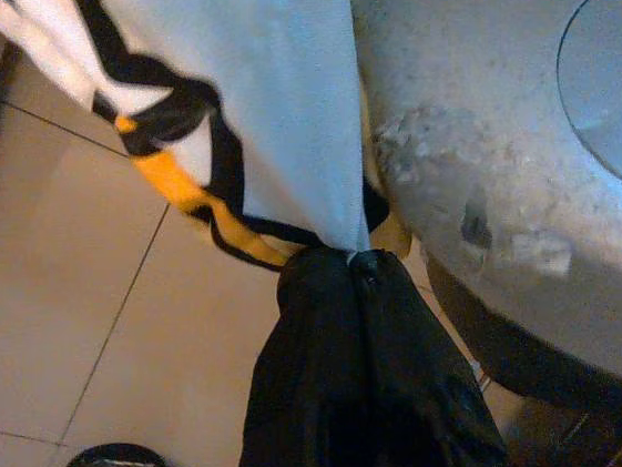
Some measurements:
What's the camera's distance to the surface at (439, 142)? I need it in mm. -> 104 mm
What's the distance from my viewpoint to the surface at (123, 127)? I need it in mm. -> 93 mm
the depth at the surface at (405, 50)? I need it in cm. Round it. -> 11 cm
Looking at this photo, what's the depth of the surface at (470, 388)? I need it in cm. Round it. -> 6 cm
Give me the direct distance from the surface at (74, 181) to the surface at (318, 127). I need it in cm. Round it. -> 64 cm
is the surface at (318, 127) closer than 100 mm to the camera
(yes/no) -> Yes
